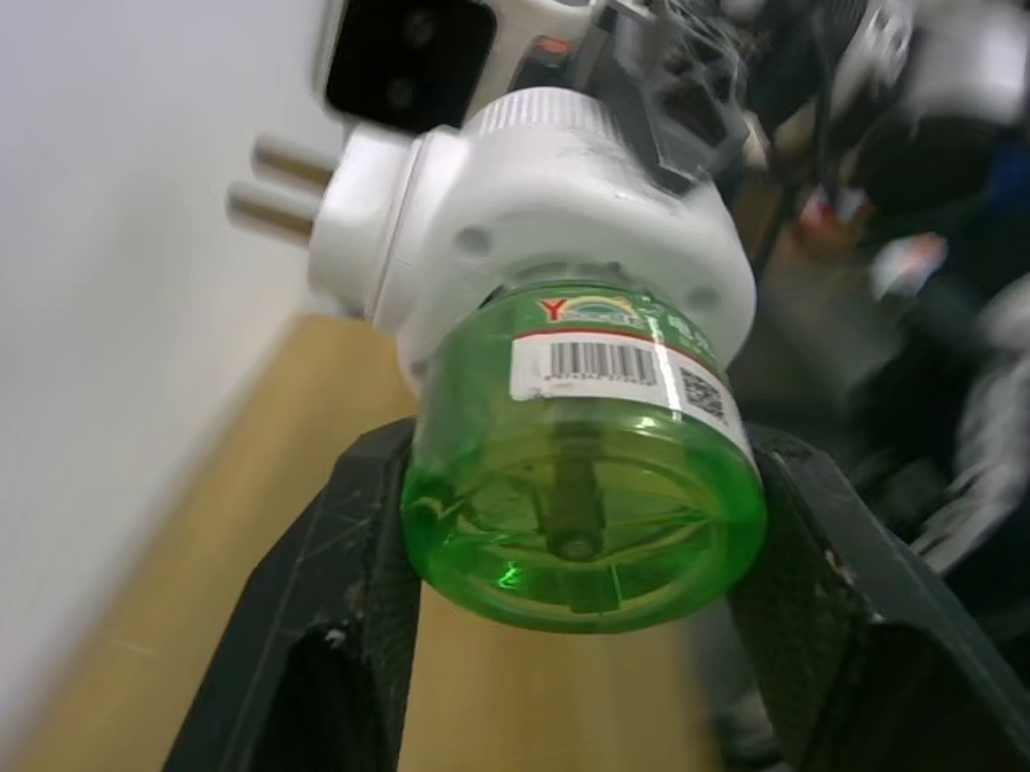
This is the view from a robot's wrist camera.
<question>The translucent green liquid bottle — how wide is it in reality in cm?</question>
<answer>3.8 cm</answer>
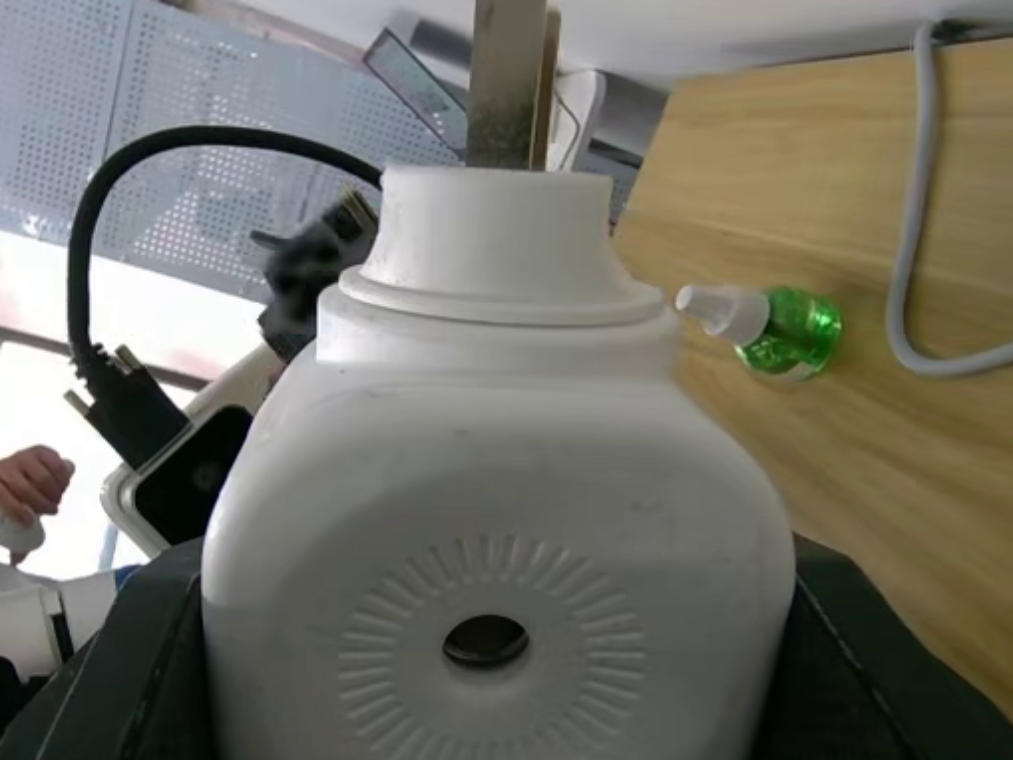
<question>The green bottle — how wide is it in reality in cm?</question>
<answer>3.9 cm</answer>
